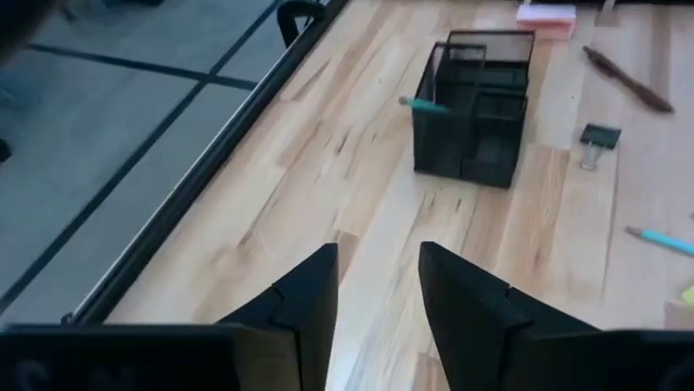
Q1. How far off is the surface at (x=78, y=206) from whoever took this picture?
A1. Close to 1757 millimetres.

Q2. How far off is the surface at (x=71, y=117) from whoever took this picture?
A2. Close to 2219 millimetres.

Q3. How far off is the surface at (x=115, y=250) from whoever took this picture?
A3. Close to 1554 millimetres.

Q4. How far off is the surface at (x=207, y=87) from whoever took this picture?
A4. Close to 2093 millimetres.

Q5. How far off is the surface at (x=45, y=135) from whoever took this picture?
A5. Close to 2169 millimetres.

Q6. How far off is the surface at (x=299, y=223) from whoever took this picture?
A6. Close to 402 millimetres.

